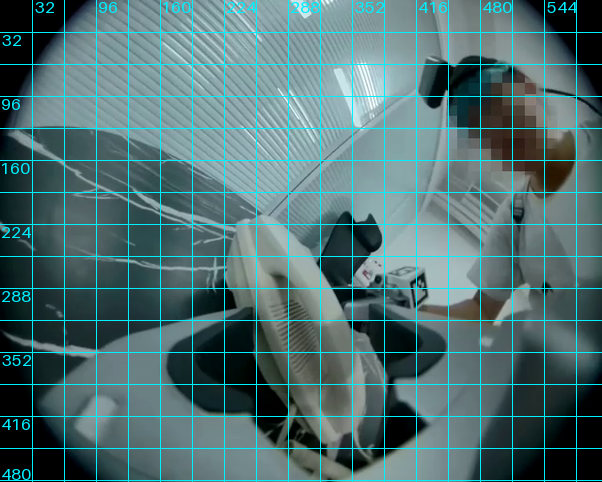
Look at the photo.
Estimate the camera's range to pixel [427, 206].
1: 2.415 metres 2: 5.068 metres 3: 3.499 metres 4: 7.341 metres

1

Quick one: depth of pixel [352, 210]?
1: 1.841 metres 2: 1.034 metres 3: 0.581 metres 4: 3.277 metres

2

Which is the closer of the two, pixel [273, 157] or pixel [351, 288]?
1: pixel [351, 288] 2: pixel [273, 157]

1

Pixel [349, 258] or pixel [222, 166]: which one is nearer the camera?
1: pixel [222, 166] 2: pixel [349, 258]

1

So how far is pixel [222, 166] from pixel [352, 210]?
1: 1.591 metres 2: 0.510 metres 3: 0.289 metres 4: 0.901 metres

4

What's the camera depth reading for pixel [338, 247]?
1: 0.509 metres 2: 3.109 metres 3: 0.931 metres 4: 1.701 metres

3

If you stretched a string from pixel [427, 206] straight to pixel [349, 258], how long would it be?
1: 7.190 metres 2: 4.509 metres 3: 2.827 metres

3

